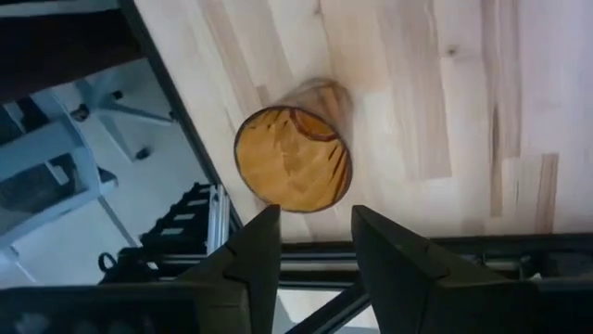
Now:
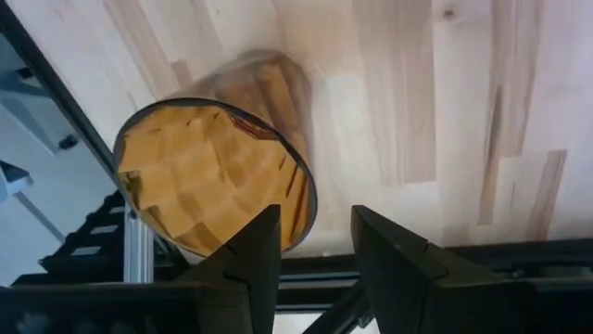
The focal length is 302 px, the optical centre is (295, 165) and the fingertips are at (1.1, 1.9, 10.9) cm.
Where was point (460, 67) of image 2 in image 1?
[463, 89]
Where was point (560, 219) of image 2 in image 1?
[562, 215]
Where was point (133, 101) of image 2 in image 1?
[228, 115]
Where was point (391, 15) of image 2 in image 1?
[410, 54]
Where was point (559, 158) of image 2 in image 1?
[552, 159]
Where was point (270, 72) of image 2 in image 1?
[326, 92]
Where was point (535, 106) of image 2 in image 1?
[526, 117]
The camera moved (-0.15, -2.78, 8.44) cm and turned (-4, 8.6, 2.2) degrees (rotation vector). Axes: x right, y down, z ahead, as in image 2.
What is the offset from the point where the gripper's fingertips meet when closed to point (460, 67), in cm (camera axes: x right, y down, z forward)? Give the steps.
Match in image 1: (463, 89)
Lens distortion: small
With the camera's turn undone = (463, 89) rotated by (4, -8.6, -2.2) degrees = (407, 67)
Parallax in x = 407 - 460 = -53 px
Pixels from centre = 407 - 295 = 112 px
Depth = (focal length * move right - pixels from centre * move ahead) / parallax = (302 * (-0.15) - 112 * 8.44) / (-53) = (-45.3 - 945.28) / (-53) = -990.58 / (-53) = 18.7 cm
Right of the camera: about 10.4 cm
Down from the camera: about -6.2 cm
From the fingertips = (right, down, depth) - fingertips = (10.4, -6.2, 18.7) - (1.1, 1.9, 10.9) = (9.3, -8.1, 7.8) cm
Between the fingers? no
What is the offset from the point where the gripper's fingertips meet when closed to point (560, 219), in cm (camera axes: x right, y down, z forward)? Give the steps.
Match in image 1: (562, 215)
Lens distortion: small
With the camera's turn undone = (562, 215) rotated by (4, -8.6, -2.2) degrees = (490, 181)
Parallax in x = 490 - 560 = -70 px
Pixels from centre = 490 - 295 = 195 px
Depth = (focal length * move right - pixels from centre * move ahead) / parallax = (302 * (-0.15) - 195 * 8.44) / (-70) = (-45.3 - 1645.8) / (-70) = -1691.1 / (-70) = 24.2 cm
Right of the camera: about 21.5 cm
Down from the camera: about 4.4 cm
From the fingertips = (right, down, depth) - fingertips = (21.5, 4.4, 24.2) - (1.1, 1.9, 10.9) = (20.4, 2.5, 13.3) cm
Between the fingers? no
